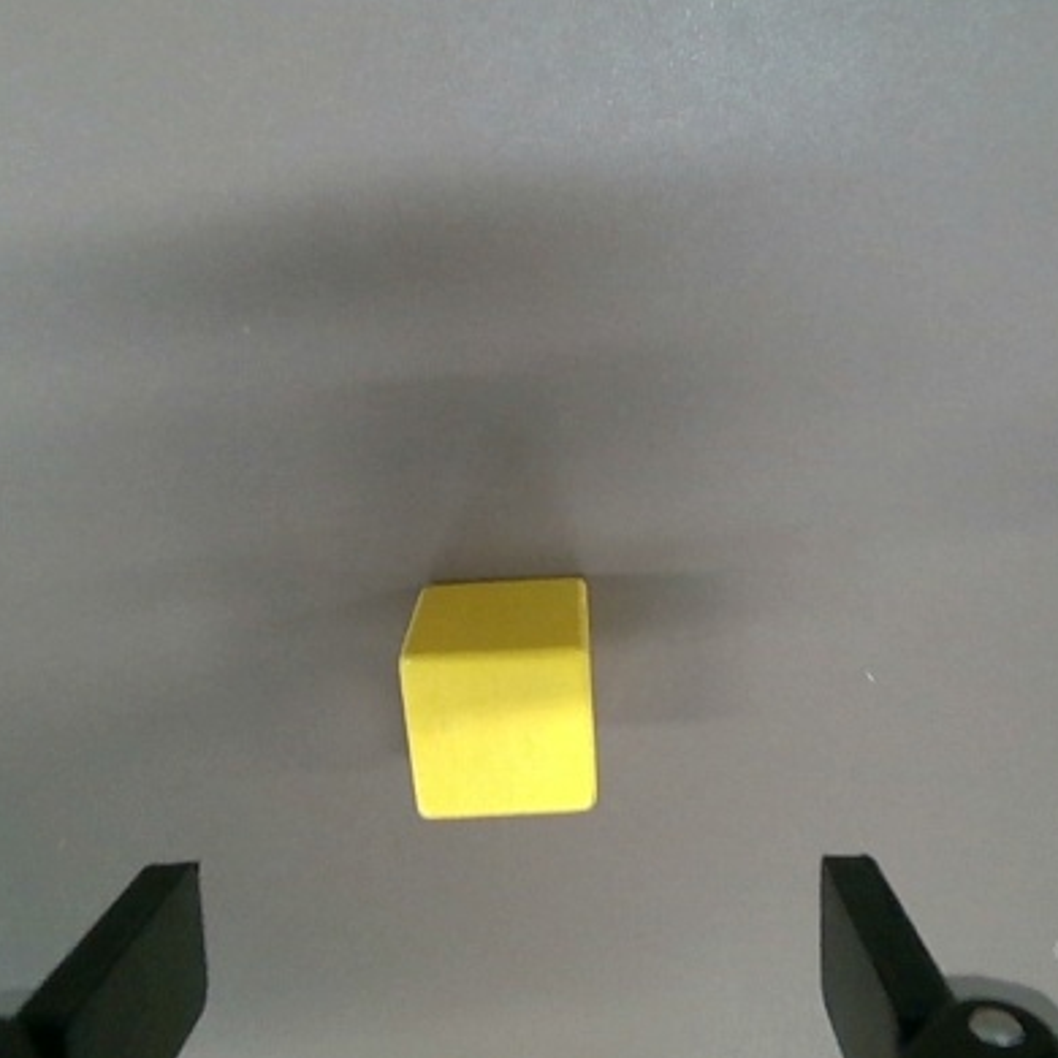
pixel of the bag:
not in view
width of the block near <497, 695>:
5.0 cm
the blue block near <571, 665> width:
not found
